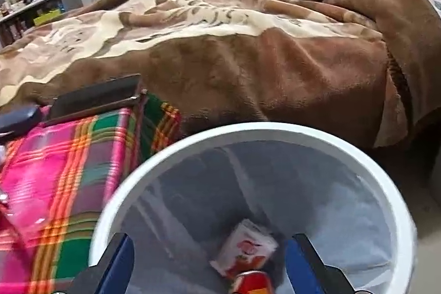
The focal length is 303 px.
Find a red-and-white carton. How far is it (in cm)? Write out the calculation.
Location: (248, 247)
Edges: (226, 238), (262, 268)
Size in the image = √((262 − 226)² + (268 − 238)²) = 47 px
Actual size ≈ 5.3 cm
Distance = focal length × actual size ÷ size in the image = 303 × 5.3 ÷ 47 = 34.2 cm
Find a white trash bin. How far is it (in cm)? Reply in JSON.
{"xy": [385, 193], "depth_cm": 19.9}
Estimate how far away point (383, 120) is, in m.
0.57
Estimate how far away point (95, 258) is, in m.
0.21
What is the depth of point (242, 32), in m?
0.62
